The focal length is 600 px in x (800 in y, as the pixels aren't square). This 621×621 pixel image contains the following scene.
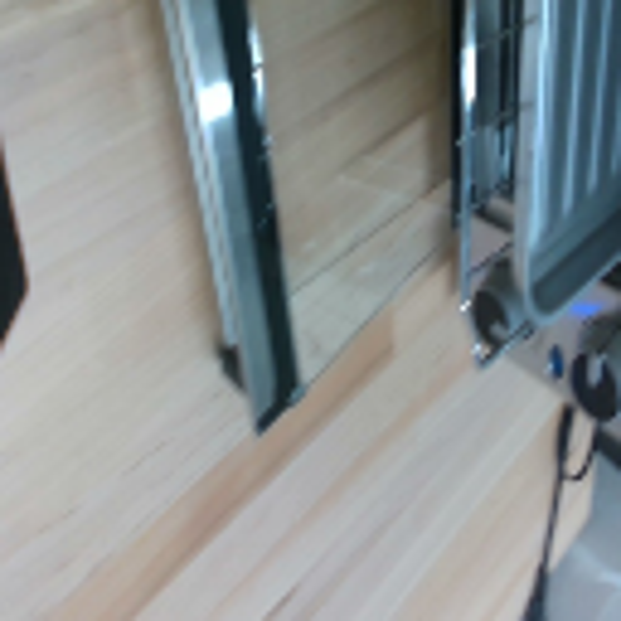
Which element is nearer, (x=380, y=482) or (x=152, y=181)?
(x=152, y=181)

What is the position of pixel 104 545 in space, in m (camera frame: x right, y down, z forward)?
(-0.099, 0.085, 0.288)

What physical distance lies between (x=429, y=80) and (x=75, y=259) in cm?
21.4

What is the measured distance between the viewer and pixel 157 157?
0.257 m

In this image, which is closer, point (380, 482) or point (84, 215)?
point (84, 215)

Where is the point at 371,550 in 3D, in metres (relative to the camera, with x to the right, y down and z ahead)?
(0.043, 0.132, 0.438)

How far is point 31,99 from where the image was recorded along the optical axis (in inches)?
8.73

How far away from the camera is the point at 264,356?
27.8 centimetres

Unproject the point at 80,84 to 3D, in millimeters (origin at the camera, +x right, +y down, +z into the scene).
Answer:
(-88, -64, 231)

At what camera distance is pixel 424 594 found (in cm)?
50.7

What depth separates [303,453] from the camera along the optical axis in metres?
0.363

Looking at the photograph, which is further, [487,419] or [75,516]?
[487,419]

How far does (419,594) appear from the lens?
1.646 feet

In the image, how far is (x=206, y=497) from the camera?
321 mm

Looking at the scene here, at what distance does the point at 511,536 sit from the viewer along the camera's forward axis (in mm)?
588

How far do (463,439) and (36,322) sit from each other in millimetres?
342

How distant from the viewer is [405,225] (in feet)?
1.219

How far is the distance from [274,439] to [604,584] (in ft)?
1.686

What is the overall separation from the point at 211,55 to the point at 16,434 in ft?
0.460

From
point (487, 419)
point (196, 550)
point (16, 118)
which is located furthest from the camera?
point (487, 419)

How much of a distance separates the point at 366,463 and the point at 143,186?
220 millimetres

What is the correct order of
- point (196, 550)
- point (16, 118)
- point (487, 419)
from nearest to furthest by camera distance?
1. point (16, 118)
2. point (196, 550)
3. point (487, 419)

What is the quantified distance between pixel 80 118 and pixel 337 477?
234 mm
